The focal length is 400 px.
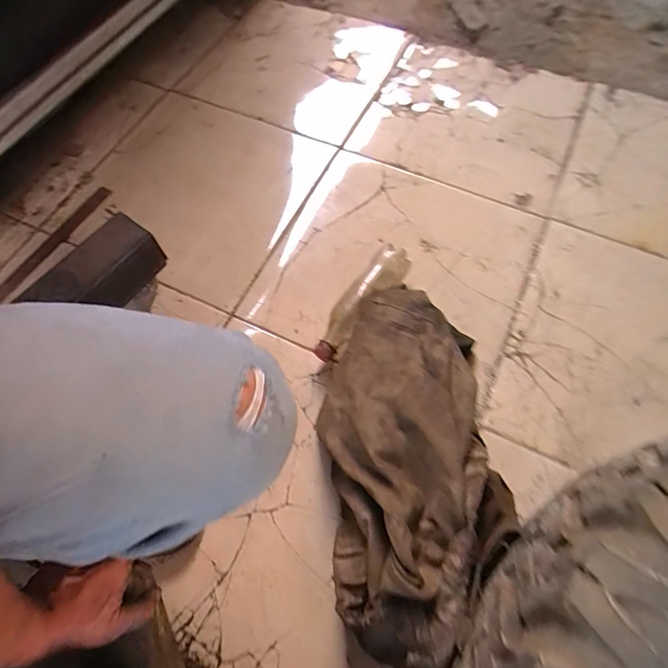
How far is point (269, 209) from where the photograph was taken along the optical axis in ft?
2.403

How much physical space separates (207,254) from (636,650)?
68.5cm

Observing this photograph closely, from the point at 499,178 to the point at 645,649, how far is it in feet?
2.315

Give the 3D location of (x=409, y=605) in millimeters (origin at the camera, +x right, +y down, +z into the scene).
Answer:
(77, 277, 410)

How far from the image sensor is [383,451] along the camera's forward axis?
45.6 cm

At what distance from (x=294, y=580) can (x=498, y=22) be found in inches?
48.30

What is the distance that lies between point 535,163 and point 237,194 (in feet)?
1.881

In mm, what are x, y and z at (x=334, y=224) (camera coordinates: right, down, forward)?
(2, -191, 702)

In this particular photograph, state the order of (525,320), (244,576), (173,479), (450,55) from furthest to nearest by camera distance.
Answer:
(450,55)
(525,320)
(244,576)
(173,479)

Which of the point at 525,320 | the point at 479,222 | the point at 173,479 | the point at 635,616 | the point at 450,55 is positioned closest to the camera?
the point at 173,479

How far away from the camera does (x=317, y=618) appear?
1.534ft

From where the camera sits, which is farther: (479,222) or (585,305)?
(479,222)

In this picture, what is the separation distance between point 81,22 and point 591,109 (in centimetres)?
110.8

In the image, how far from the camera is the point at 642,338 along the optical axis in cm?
60.4

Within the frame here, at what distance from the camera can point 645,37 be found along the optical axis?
100.9 centimetres

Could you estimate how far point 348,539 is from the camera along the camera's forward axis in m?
0.456

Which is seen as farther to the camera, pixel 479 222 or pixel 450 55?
pixel 450 55

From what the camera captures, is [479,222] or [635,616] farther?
[479,222]

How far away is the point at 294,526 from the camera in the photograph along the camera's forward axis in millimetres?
512

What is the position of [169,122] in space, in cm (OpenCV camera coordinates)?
(-34.8, -44.7, 85.0)

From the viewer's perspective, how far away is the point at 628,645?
0.960 ft

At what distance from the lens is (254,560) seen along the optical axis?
1.628 ft

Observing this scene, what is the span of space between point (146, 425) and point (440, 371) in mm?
370
